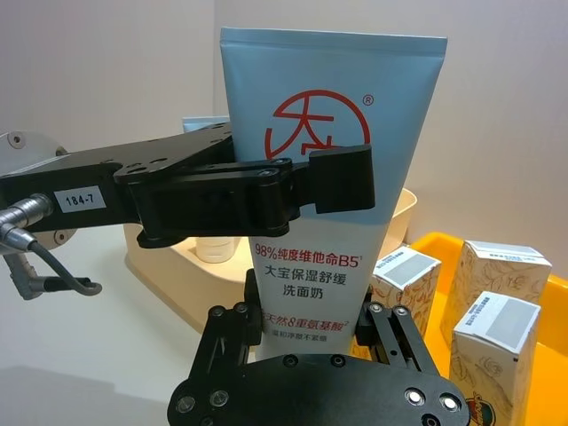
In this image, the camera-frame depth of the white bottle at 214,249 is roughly 431 mm.
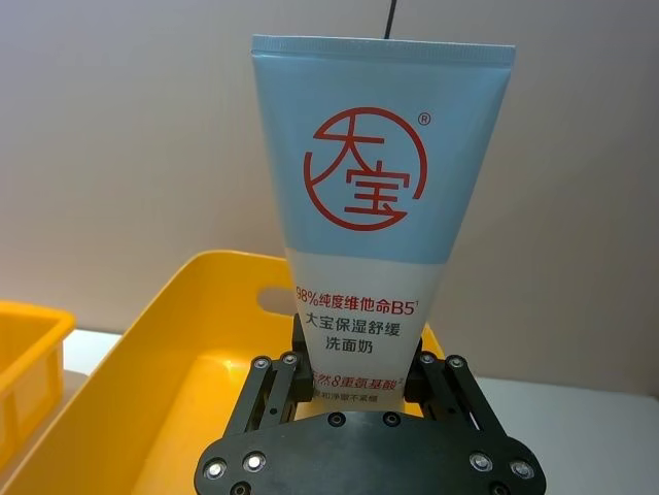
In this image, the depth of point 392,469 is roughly 107 mm.
